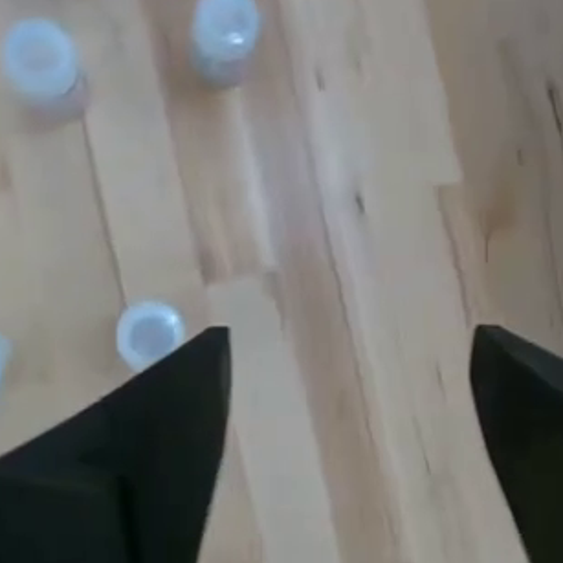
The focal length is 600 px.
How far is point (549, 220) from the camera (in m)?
0.402
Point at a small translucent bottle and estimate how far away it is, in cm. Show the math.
Location: (228, 19)
Opposite edges: (194, 26), (253, 46)
Apparent size = √((253 − 194)² + (46 − 26)²) = 62 px
Real size ≈ 3.0 cm
Depth = focal length × real size / apparent size = 600 × 3.0 / 62 = 29.0 cm
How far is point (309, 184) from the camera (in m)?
0.361
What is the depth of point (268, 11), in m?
0.359
